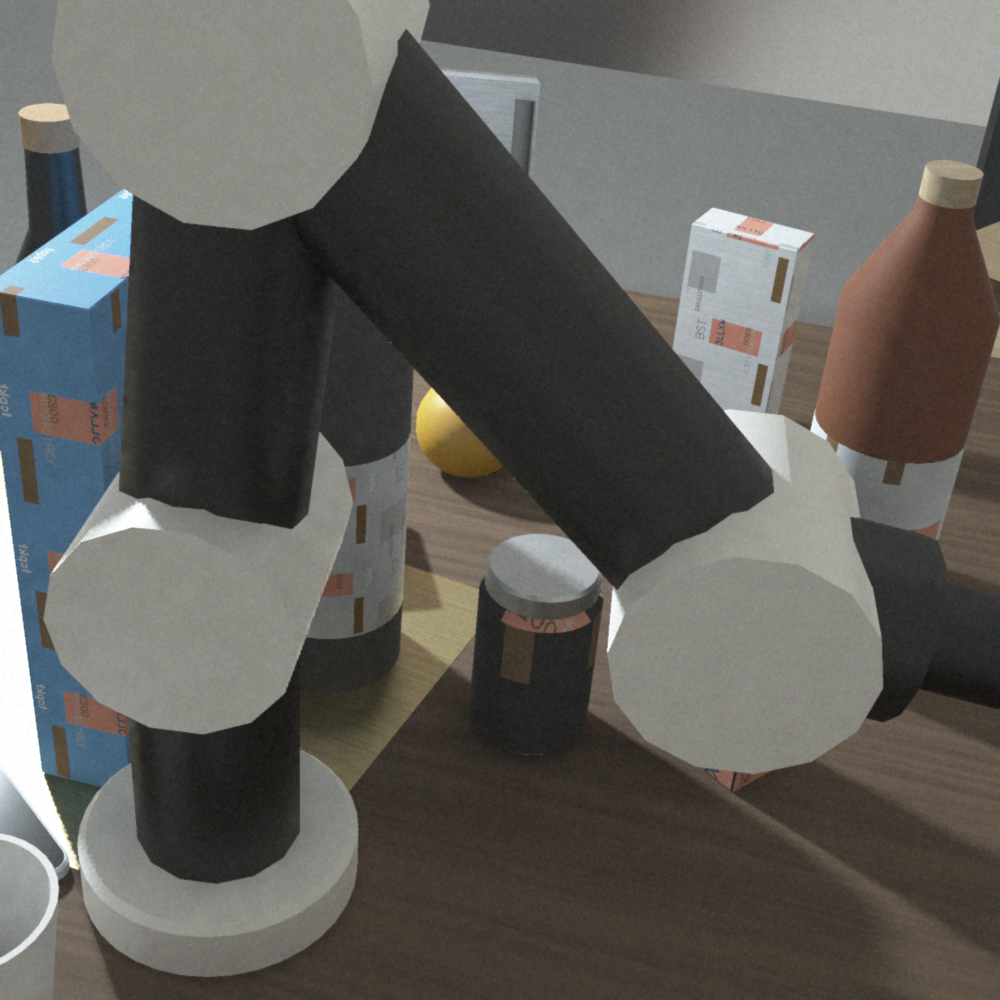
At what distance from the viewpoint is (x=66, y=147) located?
2.510 ft

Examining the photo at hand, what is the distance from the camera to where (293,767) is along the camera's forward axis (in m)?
0.673

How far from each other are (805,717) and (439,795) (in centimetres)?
28.7

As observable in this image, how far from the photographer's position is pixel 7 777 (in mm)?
758

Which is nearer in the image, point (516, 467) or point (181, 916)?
point (516, 467)

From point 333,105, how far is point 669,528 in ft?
0.639

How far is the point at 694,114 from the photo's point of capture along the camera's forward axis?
479.5cm

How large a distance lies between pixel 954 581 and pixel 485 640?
38.4cm

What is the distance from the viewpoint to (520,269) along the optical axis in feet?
1.643

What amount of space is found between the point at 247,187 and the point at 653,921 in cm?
43.0

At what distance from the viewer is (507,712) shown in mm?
794

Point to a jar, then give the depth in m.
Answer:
[535,644], 0.765 m

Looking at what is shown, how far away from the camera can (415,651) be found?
88.6 centimetres

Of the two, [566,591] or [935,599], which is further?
[566,591]

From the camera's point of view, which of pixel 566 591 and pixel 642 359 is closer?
pixel 642 359

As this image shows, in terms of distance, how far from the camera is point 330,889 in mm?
682

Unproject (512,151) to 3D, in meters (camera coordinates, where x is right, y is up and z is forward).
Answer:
(0.018, 0.510, 2.113)

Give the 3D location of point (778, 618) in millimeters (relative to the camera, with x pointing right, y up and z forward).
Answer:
(102, -43, 527)
